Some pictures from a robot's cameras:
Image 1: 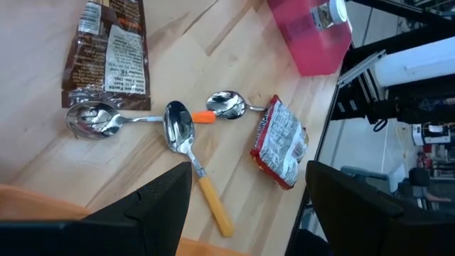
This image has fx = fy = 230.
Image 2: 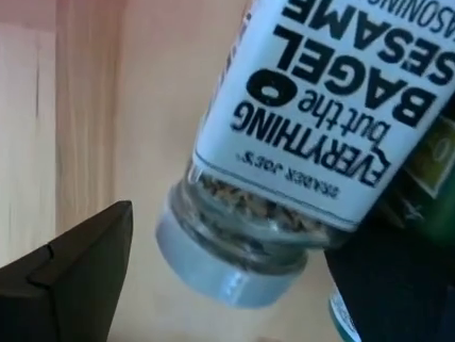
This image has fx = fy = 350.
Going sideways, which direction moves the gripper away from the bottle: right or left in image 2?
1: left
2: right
1
